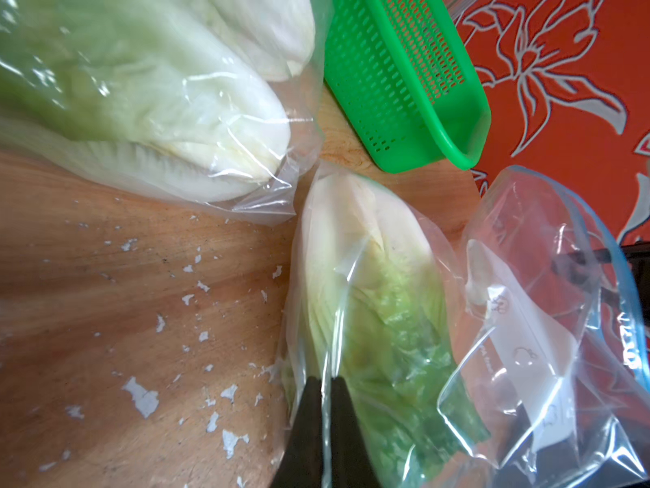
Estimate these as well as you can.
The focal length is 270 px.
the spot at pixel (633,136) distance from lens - 47.4 cm
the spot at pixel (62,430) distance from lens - 12.0 cm
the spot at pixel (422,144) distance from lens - 27.3 cm
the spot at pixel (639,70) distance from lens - 45.7 cm
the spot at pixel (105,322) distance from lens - 13.8 cm
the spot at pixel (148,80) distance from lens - 10.9 cm
